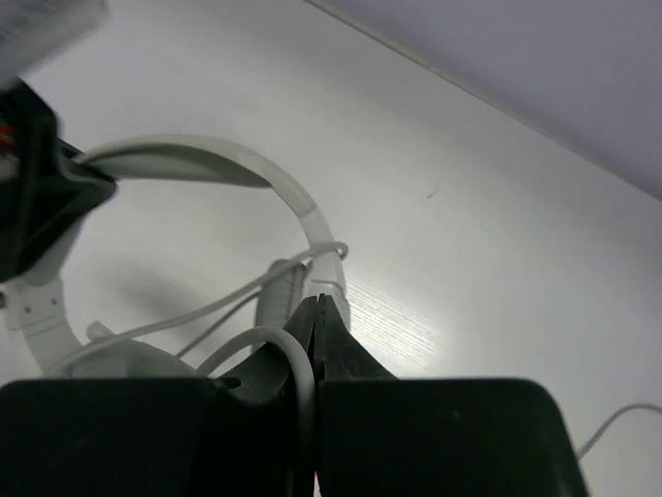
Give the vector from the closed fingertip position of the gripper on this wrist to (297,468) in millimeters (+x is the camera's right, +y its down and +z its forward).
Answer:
(0, 15, -85)

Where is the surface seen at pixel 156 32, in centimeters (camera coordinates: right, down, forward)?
(-22.7, -28.2, 52.2)

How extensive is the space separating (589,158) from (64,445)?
73.4cm

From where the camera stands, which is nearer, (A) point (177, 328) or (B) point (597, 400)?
(A) point (177, 328)

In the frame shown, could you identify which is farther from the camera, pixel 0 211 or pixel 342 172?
pixel 342 172

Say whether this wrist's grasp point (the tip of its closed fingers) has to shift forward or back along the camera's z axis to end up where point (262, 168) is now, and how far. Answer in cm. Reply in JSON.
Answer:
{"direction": "forward", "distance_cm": 6.0}

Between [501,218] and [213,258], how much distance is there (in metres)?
0.376

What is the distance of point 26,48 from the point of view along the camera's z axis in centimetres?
10.4

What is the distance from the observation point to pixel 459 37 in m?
0.557

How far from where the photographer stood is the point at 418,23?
0.566 meters

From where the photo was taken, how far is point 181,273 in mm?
442

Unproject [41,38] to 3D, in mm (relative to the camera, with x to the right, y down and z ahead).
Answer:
(-76, -55, 105)

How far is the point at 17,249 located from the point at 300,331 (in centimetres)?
14.4

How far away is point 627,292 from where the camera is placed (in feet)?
1.830

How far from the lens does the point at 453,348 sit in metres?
0.482

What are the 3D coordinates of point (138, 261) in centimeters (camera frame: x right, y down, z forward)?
(-20.9, 1.1, 43.6)

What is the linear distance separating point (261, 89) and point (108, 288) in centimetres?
30.6

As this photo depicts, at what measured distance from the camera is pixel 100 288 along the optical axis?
0.420 meters

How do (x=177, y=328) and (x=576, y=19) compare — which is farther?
(x=576, y=19)

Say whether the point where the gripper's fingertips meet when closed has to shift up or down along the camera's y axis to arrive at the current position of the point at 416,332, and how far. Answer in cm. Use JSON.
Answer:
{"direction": "down", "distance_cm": 7.6}

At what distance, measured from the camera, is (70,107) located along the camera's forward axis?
46.9cm

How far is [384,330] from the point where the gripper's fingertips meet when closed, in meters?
0.336

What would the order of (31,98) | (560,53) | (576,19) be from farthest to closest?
(560,53)
(576,19)
(31,98)

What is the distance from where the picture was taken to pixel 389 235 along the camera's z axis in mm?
508

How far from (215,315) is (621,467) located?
1.661ft

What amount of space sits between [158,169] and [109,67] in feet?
1.241

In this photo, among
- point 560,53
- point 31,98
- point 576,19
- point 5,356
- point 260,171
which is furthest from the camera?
point 560,53
